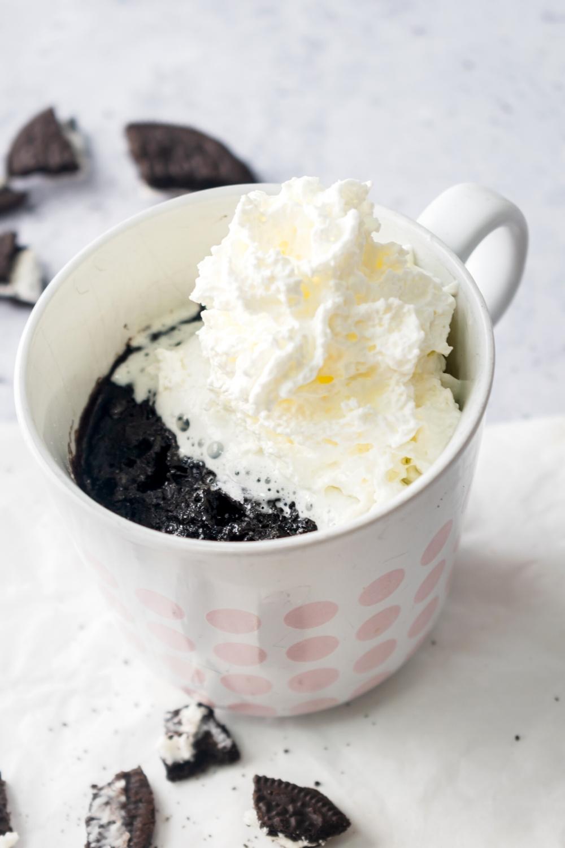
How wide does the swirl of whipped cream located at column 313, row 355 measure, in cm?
4.9 cm
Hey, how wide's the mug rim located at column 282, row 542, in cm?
7.7 cm
